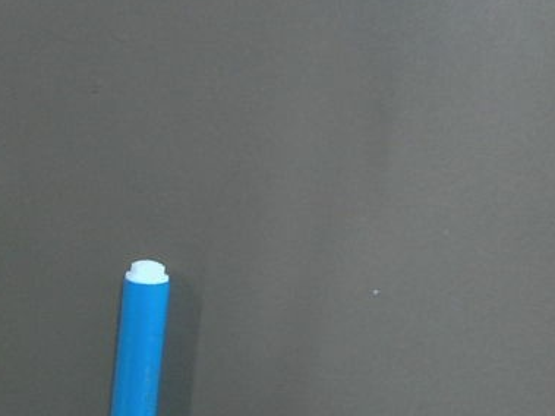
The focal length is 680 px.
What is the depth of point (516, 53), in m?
0.247
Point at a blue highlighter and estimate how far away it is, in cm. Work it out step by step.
Pixel: (144, 302)
Endpoints: (116, 365), (160, 370)
Size in pixels = sqrt((160 - 116)**2 + (370 - 365)**2) = 44 px
True size ~ 1.5 cm
Distance = focal length * true size / size in pixels = 680 * 1.5 / 44 = 23.2 cm
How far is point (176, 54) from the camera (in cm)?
25.2
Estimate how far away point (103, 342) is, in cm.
24.8
